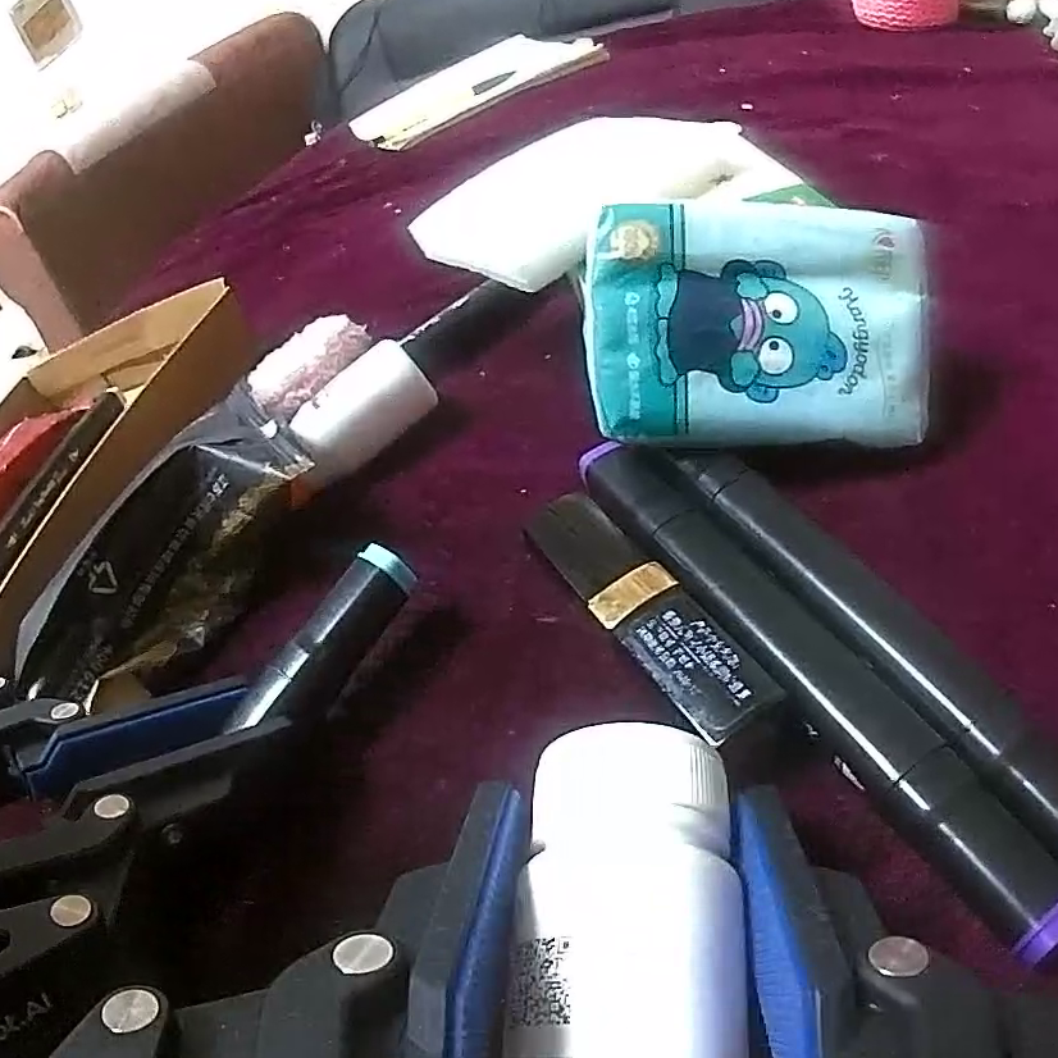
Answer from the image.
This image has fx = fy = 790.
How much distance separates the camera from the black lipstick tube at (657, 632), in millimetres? 145 millimetres
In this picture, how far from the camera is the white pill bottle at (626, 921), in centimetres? 9.3 centimetres
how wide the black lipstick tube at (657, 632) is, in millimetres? 16 millimetres
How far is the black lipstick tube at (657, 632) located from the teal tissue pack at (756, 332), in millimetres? 71 millimetres
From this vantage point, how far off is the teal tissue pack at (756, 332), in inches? 6.5 inches
